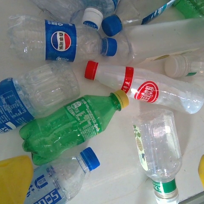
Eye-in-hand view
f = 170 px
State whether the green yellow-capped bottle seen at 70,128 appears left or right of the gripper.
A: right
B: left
B
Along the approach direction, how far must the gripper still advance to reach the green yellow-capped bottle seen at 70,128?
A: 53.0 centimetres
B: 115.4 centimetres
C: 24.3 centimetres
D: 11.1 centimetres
D
